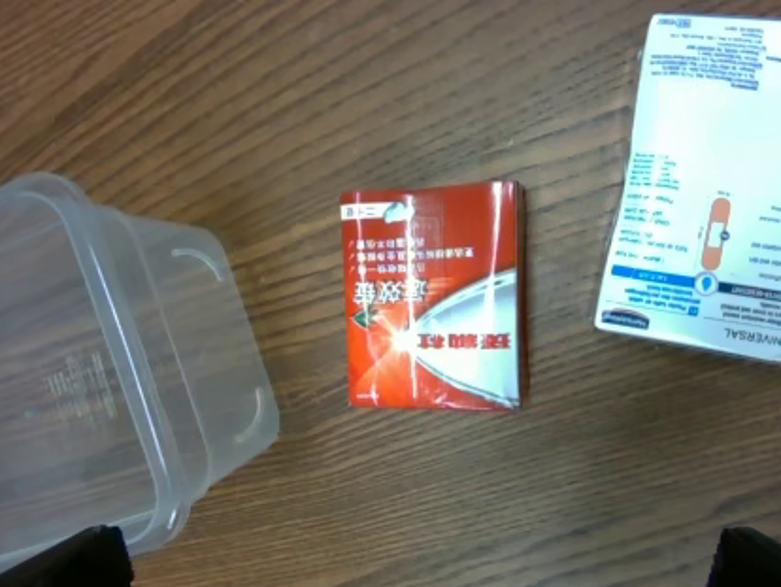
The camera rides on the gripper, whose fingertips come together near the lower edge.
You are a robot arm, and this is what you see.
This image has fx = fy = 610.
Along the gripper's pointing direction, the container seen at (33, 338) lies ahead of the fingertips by 23.0 centimeters.
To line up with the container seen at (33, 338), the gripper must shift left.
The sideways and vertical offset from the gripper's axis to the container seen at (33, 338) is 20.9 centimeters left and 6.8 centimeters down.
